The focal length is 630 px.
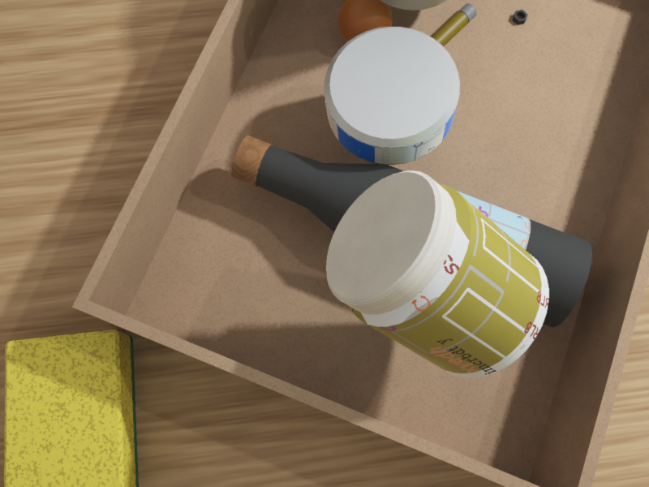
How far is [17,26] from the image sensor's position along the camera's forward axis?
1.565 feet

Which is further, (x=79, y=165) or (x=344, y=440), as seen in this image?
(x=79, y=165)

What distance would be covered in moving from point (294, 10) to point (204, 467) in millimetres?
338

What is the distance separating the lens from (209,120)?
437 mm

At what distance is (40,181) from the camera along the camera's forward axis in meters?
0.447

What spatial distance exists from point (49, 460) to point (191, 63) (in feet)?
0.953

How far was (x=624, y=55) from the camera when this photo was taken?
19.04 inches

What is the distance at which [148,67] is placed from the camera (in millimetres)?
472

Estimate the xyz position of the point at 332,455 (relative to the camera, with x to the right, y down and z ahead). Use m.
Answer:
(0.005, 0.138, 0.407)

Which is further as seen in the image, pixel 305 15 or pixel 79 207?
pixel 305 15

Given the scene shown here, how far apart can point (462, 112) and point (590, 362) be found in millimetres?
200

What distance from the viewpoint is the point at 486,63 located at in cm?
47.8

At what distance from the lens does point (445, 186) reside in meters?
0.316

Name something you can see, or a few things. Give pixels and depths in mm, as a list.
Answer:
- ball (363, 17): 443 mm
- can (391, 95): 387 mm
- jar (437, 276): 284 mm

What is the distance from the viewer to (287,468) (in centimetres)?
40.4

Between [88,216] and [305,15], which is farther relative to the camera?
[305,15]

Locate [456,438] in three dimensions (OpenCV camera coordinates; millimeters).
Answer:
(86, 128, 409)

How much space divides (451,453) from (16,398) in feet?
0.843
